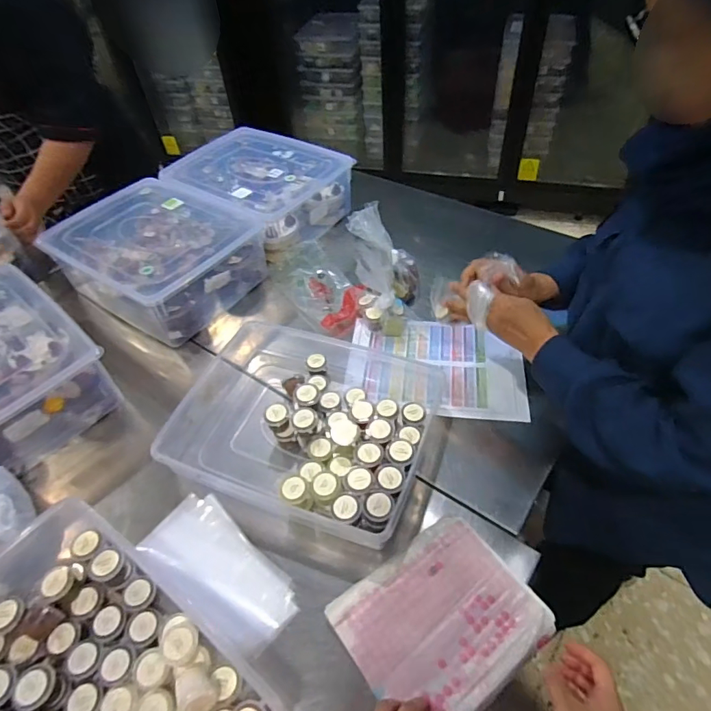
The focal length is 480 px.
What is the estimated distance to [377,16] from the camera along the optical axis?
1771mm

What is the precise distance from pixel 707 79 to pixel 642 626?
1221 mm

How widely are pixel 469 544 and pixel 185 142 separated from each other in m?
2.44

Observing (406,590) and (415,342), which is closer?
(406,590)

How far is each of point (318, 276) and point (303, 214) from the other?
19.2 cm

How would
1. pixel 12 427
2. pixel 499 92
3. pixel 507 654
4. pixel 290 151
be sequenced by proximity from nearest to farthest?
pixel 507 654
pixel 12 427
pixel 290 151
pixel 499 92

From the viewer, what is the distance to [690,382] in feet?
1.50

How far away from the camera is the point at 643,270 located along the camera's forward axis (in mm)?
509

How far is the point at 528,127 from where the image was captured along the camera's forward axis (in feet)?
6.28

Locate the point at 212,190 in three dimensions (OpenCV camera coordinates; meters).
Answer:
(-0.301, -0.349, 1.005)

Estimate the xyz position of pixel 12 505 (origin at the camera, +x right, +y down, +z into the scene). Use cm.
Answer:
(-41.9, 18.4, 58.1)

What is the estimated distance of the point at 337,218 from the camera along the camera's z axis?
3.540 feet

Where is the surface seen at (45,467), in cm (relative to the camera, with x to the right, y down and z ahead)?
(-46.9, 16.9, 72.0)

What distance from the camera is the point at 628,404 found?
520 millimetres

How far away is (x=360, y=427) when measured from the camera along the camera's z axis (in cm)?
66.1

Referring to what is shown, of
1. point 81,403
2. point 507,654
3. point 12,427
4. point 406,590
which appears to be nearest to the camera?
point 507,654

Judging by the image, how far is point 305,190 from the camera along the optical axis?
103.7 centimetres

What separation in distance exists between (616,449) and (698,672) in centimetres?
93.8

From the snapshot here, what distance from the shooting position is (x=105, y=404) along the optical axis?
768 millimetres

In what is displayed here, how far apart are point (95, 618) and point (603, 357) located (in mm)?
661

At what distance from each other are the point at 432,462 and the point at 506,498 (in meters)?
0.11

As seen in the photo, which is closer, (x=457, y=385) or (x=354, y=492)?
(x=354, y=492)

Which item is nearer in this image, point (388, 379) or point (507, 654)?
point (507, 654)
